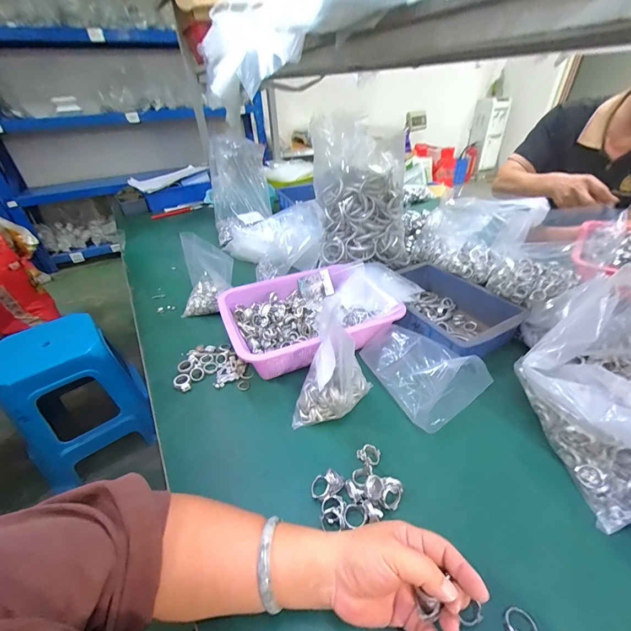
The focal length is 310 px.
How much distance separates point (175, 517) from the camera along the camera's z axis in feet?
0.94

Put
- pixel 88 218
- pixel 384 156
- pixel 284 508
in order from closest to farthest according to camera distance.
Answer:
pixel 284 508
pixel 384 156
pixel 88 218

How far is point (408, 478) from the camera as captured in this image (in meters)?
0.38

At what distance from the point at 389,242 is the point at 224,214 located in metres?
0.63

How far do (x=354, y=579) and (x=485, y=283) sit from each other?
55.1cm

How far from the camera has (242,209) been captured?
105.3cm

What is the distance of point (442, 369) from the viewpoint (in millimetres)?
433

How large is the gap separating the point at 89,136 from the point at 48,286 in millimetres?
1054

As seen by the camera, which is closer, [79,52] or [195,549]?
[195,549]

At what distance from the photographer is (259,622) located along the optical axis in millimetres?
273

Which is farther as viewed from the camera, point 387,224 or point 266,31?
point 266,31

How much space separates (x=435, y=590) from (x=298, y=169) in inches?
61.74

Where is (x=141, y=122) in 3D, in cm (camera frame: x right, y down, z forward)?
(-124.6, -138.0, 219.4)

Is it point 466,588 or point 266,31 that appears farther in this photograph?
point 266,31

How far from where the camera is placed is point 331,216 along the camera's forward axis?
2.322 feet

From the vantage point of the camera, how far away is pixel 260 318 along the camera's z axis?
589 mm

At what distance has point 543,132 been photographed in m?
0.93

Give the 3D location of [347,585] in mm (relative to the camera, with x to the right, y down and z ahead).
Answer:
(26, 215, 244)

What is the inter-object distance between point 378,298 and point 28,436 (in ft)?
3.68

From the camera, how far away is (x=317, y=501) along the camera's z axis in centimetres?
36.0

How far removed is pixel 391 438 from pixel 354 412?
0.202 feet

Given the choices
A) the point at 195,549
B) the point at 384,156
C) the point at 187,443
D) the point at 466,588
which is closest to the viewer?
the point at 466,588

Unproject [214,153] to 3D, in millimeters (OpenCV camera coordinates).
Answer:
(-326, -523, 990)
